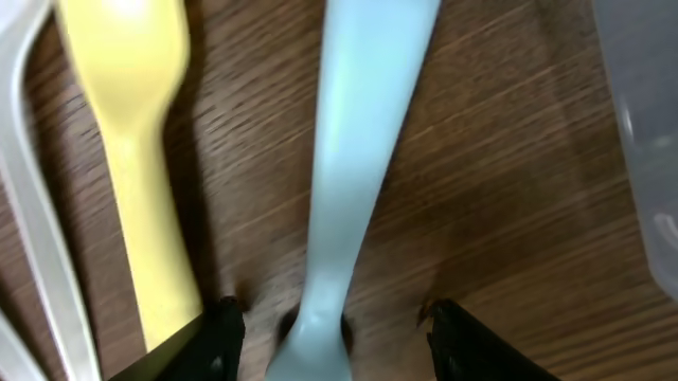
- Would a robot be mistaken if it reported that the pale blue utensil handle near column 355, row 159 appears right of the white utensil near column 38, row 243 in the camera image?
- no
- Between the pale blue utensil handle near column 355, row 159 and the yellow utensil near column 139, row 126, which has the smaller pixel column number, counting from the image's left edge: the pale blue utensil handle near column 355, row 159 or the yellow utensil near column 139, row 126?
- the yellow utensil
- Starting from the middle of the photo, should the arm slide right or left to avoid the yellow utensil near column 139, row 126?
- right
